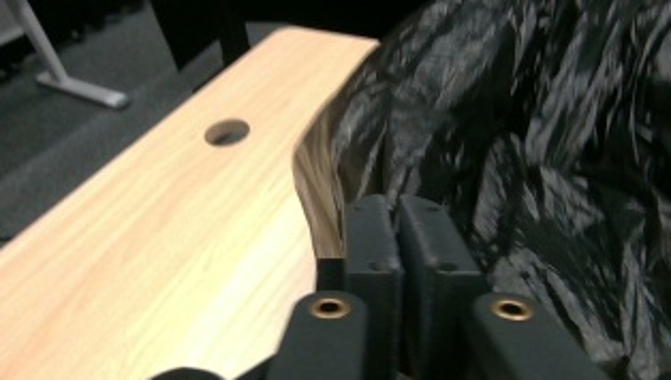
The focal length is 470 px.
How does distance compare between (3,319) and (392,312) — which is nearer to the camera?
(392,312)

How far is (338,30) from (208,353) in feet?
4.80

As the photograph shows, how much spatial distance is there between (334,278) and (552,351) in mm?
40

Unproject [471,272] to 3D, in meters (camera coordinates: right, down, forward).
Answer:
(0.023, 0.014, 0.076)

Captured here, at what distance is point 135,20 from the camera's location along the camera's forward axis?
94.54 inches

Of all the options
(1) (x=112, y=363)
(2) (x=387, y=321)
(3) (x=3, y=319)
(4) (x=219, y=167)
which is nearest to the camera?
(2) (x=387, y=321)

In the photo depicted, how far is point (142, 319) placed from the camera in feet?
1.15

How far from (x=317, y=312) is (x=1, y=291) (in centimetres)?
41.6

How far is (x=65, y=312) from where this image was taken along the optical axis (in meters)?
0.36

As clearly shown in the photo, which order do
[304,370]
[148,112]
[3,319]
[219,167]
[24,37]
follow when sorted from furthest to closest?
1. [24,37]
2. [148,112]
3. [219,167]
4. [3,319]
5. [304,370]

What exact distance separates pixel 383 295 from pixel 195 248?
1.122ft

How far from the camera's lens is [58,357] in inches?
13.08

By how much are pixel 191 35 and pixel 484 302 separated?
5.609 ft

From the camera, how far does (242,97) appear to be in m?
0.56

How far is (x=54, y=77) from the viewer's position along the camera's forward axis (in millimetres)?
1925

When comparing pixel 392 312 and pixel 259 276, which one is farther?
pixel 259 276

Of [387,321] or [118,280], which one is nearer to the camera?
[387,321]

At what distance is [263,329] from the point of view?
13.13 inches

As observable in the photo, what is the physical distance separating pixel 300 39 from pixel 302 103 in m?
0.16

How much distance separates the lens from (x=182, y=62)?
164.1cm

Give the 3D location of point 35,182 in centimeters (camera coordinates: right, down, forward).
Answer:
(-97.6, -2.4, 153.4)

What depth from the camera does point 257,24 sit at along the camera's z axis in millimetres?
1795

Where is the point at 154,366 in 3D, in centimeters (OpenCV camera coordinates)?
(-12.5, 12.2, 32.1)
